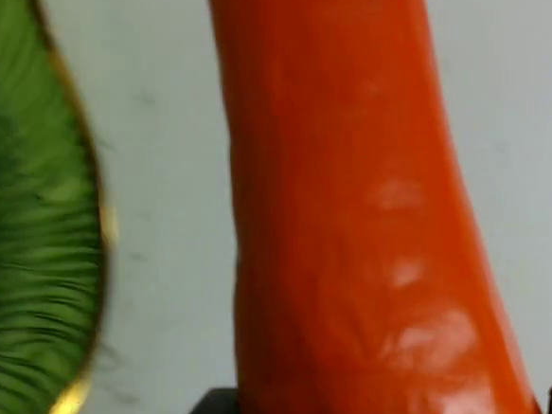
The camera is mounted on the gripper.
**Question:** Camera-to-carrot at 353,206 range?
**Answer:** 10 cm

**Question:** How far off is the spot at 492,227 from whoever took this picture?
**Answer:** 25 cm

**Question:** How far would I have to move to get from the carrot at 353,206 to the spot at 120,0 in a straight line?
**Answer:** 17 cm

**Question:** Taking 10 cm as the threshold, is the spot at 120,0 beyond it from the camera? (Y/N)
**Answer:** Y

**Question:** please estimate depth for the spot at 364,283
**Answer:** 9 cm

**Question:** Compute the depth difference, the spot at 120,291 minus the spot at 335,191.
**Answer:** 16 cm

